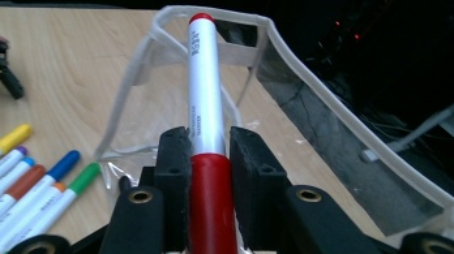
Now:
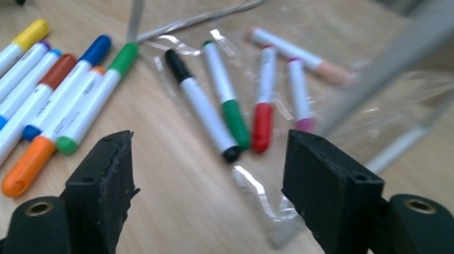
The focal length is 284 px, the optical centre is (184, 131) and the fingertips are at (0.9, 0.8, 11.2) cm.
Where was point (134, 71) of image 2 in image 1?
[91, 189]
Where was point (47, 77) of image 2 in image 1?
[14, 188]
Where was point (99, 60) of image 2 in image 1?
[64, 174]
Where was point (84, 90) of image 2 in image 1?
[41, 207]
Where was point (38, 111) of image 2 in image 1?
out of view
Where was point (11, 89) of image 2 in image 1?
out of view
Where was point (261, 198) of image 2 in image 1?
out of view
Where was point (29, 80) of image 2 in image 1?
out of view
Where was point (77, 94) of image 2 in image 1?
[35, 210]
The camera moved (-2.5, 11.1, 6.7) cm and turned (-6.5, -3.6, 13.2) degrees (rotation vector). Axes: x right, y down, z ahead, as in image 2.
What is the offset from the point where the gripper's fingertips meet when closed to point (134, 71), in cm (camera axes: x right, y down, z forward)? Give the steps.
In image 1: (91, 189)
Lens distortion: small
Corrected for the turn = (91, 189) rotated by (6.5, 3.6, -13.2) degrees = (123, 172)
Shift in y = 172 - 71 = 101 px
Pixels from centre = 172 - 131 = 41 px
Depth = (focal length * move down - pixels from centre * move ahead) / shift = (284 * 11.1 - 41 * 6.7) / 101 = (3152.4 - 274.7) / 101 = 2877.7 / 101 = 28.5 cm
Right of the camera = (x - centre x) * depth / focal length = (134 - 184) * 28.5 / 284 = -5.0 cm
Down from the camera = (y - centre y) * depth / focal length = (71 - 131) * 28.5 / 284 = -6.0 cm
From the fingertips = (right, down, depth) - fingertips = (-5.0, -6.0, 28.5) - (0.9, 0.8, 11.2) = (-5.9, -6.8, 17.3) cm
If I closed now, would that point be between the fingertips? no
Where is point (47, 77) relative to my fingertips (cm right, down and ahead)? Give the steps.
In image 1: (14, 188)
Lens distortion: small
Corrected for the turn = (14, 188) rotated by (6.5, 3.6, -13.2) degrees = (53, 187)
Shift in y = 187 - 77 = 110 px
Pixels from centre = 187 - 131 = 56 px
Depth = (focal length * move down - pixels from centre * move ahead) / shift = (284 * 11.1 - 56 * 6.7) / 110 = (3152.4 - 375.2) / 110 = 2777.2 / 110 = 25.2 cm
Right of the camera = (x - centre x) * depth / focal length = (47 - 184) * 25.2 / 284 = -12.2 cm
Down from the camera = (y - centre y) * depth / focal length = (77 - 131) * 25.2 / 284 = -4.8 cm
From the fingertips = (right, down, depth) - fingertips = (-12.2, -4.8, 25.2) - (0.9, 0.8, 11.2) = (-13.1, -5.6, 14.0) cm
If I closed now, would that point be between the fingertips? no
